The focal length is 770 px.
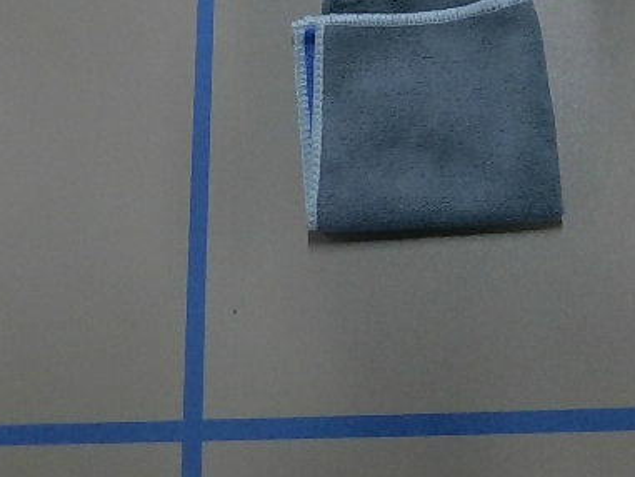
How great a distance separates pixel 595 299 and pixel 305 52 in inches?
7.59

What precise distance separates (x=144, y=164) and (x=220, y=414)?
139 millimetres

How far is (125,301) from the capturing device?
403 millimetres

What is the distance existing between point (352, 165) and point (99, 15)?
182 millimetres

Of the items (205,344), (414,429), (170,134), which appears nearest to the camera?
(414,429)

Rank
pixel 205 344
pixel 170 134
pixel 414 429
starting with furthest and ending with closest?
pixel 170 134
pixel 205 344
pixel 414 429

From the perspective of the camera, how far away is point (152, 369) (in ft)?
1.29

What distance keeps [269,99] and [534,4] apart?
150 millimetres

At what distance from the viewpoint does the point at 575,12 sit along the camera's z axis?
396 millimetres

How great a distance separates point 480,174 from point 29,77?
0.860 feet

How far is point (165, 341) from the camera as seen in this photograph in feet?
1.30

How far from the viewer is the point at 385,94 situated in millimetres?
392

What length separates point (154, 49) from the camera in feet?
1.42

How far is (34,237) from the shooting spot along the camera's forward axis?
0.42 meters

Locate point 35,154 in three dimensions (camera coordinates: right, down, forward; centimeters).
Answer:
(-15.7, -4.7, 42.9)

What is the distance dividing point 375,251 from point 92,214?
0.15m

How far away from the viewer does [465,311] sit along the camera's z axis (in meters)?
0.37

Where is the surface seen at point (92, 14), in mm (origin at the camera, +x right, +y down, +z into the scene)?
(-131, -131, 443)

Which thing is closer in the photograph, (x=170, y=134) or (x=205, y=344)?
(x=205, y=344)

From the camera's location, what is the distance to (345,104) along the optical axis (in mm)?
393

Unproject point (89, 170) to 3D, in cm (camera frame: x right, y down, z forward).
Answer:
(-12.5, -3.7, 42.2)

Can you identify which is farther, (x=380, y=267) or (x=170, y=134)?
(x=170, y=134)
